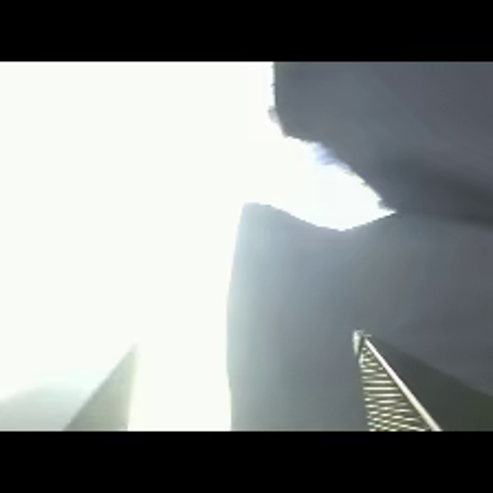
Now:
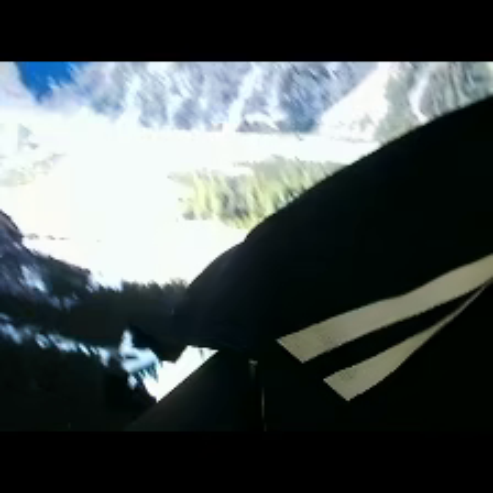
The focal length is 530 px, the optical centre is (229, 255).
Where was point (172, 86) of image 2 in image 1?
out of view
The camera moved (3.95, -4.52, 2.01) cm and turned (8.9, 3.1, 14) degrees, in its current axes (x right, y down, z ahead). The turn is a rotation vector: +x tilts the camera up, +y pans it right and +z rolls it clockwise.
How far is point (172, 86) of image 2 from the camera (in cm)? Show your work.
In image 1: out of view, so can't triangulate
Estimated depth ≈ 39.4 cm
